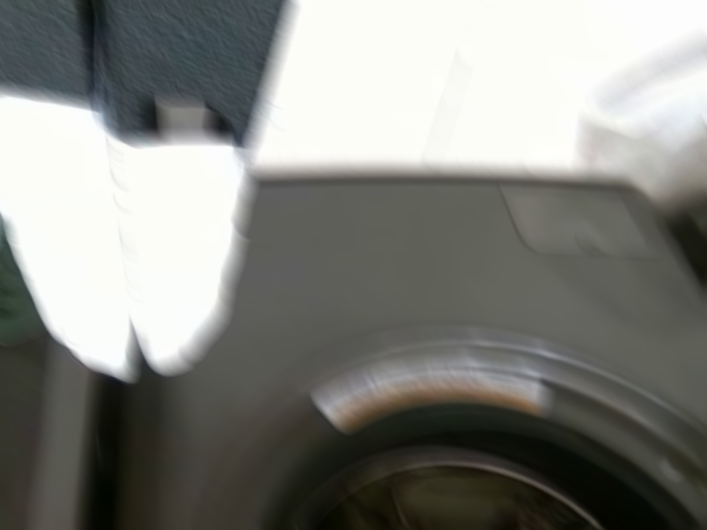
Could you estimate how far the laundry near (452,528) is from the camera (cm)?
97.2

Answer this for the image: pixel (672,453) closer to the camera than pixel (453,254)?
Yep

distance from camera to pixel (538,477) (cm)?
90.9

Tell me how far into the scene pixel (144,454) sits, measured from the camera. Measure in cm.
73.4

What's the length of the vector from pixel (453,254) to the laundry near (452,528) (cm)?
33.6

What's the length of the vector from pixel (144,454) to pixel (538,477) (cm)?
44.6

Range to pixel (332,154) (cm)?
104.3

